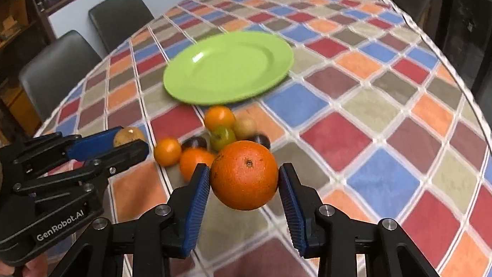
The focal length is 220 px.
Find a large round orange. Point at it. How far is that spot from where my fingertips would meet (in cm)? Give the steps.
Where the fingertips would meet: at (245, 170), depth ≈ 12.9 cm
Large round orange: at (244, 176), depth ≈ 10.9 cm
Ahead = object depth - fingertip depth = 10.9 - 12.9 = -2.0 cm
Right of the fingertips ≈ -0.1 cm
Down from the fingertips ≈ -0.2 cm
Total distance = sqrt(ahead^2 + right^2 + down^2) = sqrt((-2.0)^2 + (-0.1)^2 + (-0.2)^2) = 2.0 cm
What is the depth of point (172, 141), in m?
0.235
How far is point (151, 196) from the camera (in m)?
0.213
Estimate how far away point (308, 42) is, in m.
0.409
